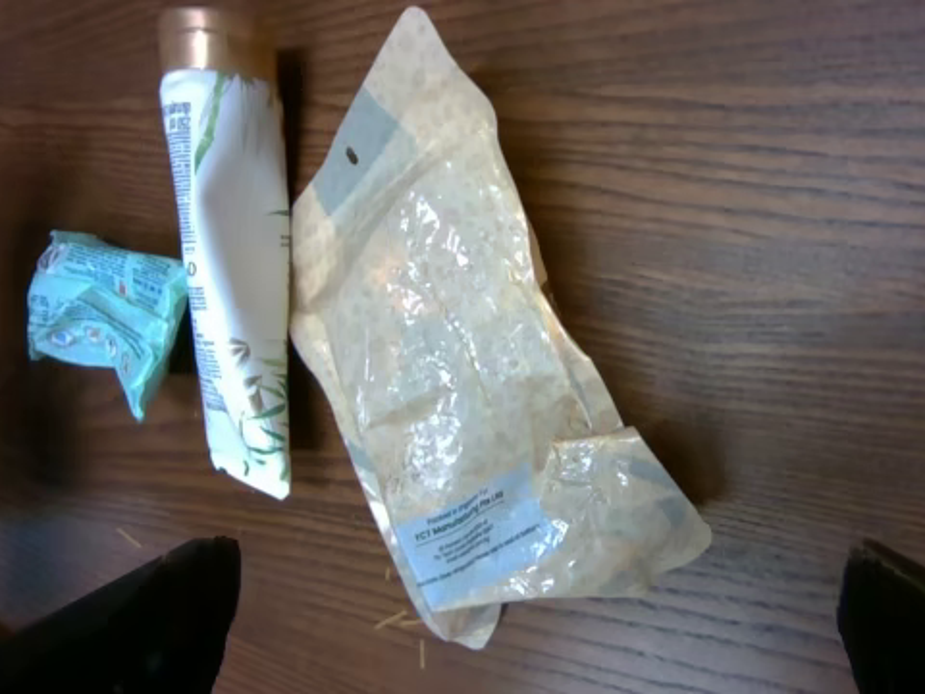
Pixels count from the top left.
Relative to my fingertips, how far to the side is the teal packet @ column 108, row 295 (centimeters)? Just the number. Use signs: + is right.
-22.4
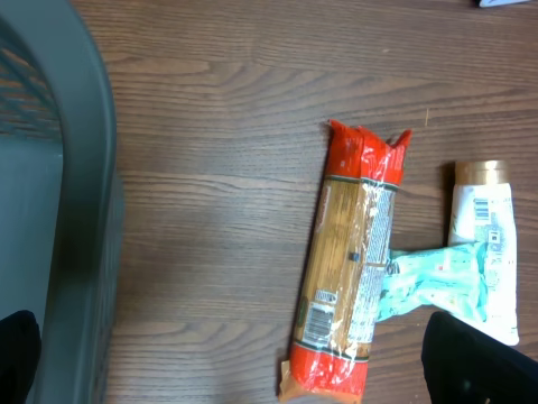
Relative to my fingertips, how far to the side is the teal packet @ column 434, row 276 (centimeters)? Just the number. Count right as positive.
+22.4
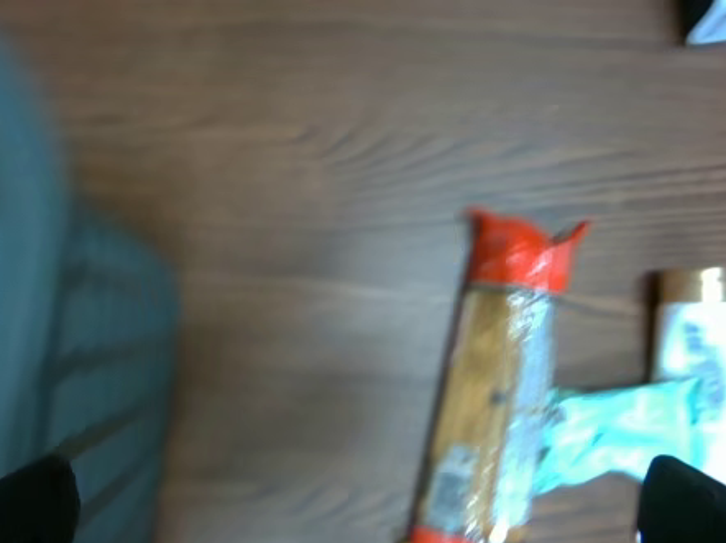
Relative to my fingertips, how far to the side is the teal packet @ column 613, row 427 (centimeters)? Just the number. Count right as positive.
+19.2
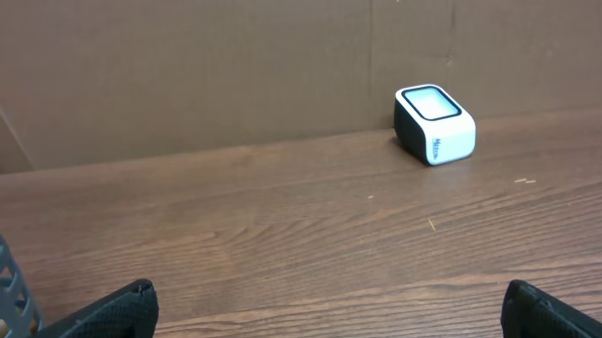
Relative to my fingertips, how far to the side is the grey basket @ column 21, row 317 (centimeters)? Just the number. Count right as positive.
-21.8
